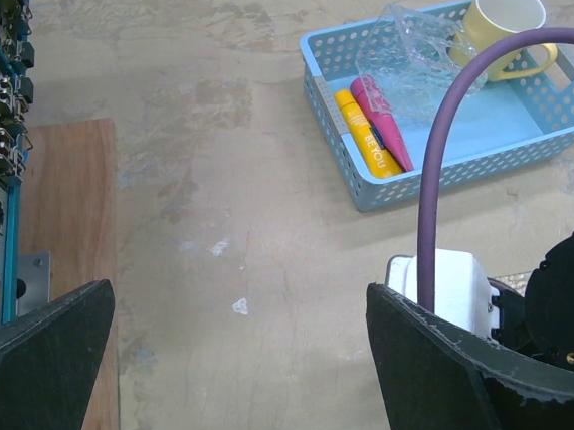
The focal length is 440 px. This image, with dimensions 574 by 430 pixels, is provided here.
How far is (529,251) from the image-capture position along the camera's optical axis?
49.6 cm

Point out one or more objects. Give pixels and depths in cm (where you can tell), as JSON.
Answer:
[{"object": "yellow mug", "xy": [504, 21]}, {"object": "blue basket", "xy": [471, 162], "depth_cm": 46.1}, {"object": "yellow-orange tube", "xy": [365, 135], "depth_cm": 51.8}]

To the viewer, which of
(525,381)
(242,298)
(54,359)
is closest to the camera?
(525,381)

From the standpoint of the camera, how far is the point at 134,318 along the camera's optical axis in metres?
0.43

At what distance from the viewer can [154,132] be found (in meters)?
0.54

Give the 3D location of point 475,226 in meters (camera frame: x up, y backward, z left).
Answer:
(-0.013, -0.506, -0.214)

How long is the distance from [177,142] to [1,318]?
0.39 meters

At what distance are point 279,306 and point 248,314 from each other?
0.110ft

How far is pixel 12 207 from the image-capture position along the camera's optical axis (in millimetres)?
185

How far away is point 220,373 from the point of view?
41.9 cm

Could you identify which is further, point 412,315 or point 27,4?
point 27,4

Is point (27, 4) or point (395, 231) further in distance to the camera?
point (395, 231)

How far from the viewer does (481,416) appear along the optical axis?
0.07 m

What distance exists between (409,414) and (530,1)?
22.57 inches

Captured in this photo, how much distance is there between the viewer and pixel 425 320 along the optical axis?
10.6 centimetres

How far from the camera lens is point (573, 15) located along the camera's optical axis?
668 mm

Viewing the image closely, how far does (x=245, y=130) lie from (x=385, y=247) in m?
0.22

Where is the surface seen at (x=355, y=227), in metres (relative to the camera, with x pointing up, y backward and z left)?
(-0.014, -0.496, -0.076)
